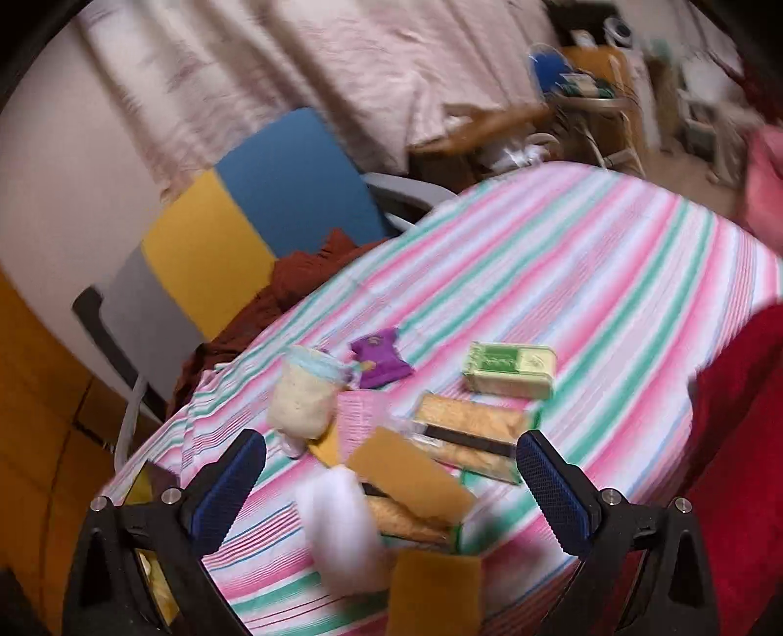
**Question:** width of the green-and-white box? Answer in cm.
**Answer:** approx. 4.1cm

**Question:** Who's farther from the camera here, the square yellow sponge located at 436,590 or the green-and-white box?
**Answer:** the green-and-white box

